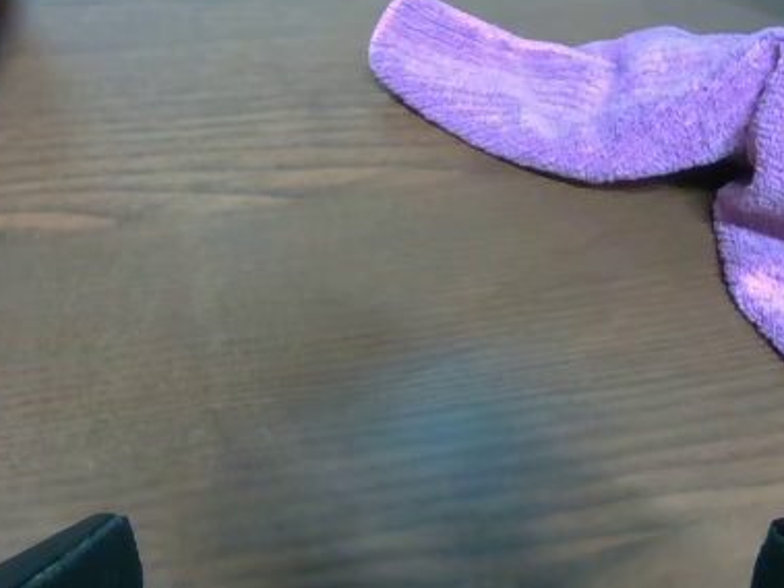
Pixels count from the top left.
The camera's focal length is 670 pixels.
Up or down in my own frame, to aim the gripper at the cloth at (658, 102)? up
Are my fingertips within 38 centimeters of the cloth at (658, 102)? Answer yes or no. yes
